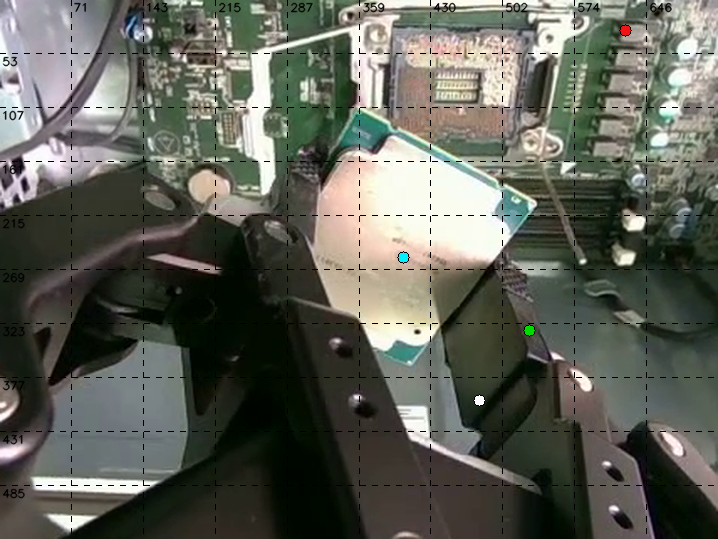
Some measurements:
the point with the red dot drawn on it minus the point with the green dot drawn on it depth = 13cm
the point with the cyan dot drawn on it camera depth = 15cm
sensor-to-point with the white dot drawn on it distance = 14cm
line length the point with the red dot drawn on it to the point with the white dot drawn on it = 20cm
